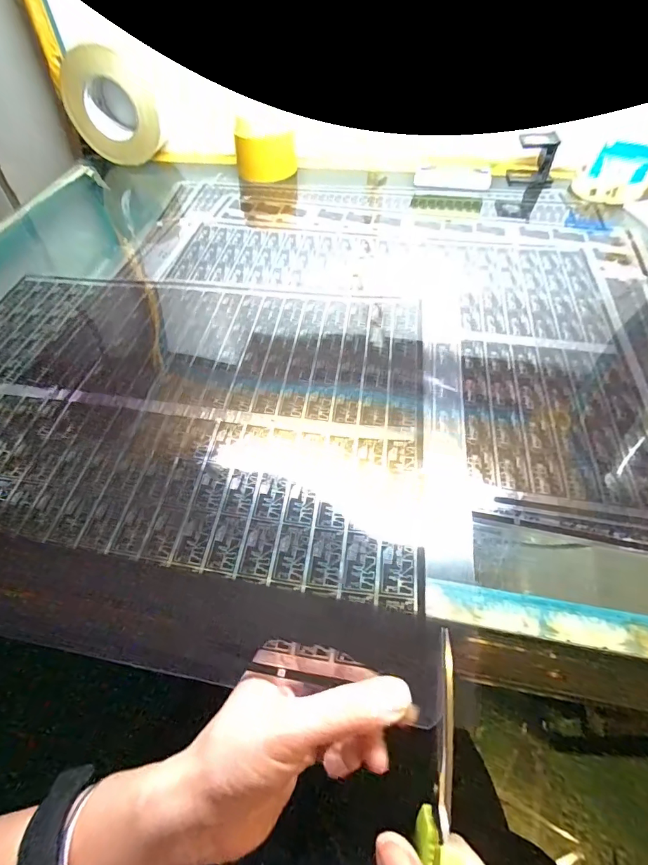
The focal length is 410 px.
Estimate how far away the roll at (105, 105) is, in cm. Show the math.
Opposite edges: (77, 45), (145, 163)
Actual span ≈ 19.8 cm
Span in the image = √((145 - 77)² + (163 - 45)²) = 136 px
Depth = focal length × actual span / span in the image = 410 × 19.8 / 136 = 59.7 cm
